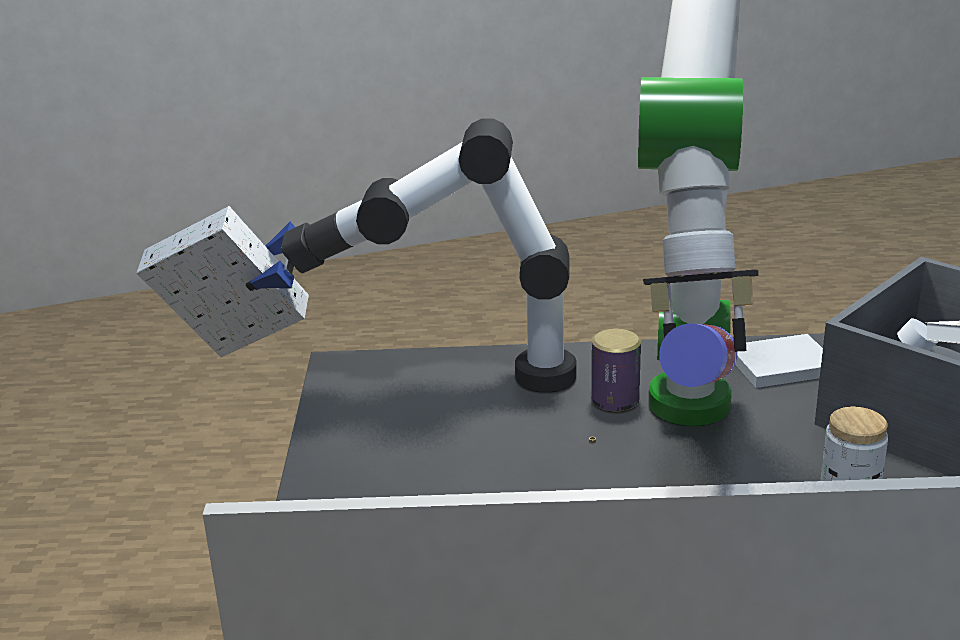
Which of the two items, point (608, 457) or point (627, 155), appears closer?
point (608, 457)

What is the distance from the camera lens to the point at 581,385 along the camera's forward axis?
1885 millimetres

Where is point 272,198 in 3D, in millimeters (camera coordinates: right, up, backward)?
(-703, 412, -4009)

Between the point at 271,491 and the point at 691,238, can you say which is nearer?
the point at 691,238

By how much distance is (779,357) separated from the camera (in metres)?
1.901

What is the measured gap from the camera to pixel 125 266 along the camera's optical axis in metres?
3.941

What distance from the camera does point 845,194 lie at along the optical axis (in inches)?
179.77

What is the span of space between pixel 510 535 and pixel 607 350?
21.53 inches

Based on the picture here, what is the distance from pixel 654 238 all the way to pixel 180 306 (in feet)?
8.623

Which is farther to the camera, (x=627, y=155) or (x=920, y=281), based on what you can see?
(x=627, y=155)

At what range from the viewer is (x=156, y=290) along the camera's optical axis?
185.0 centimetres

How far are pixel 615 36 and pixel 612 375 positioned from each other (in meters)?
2.646

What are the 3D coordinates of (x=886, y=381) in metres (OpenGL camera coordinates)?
(0.566, -0.086, -1.647)

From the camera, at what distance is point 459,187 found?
5.715ft

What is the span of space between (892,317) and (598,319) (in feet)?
6.165

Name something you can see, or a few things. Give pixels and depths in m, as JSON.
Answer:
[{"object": "cap", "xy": [916, 335], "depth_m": 1.734}]

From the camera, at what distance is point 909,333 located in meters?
1.741

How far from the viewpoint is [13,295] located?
3858 mm
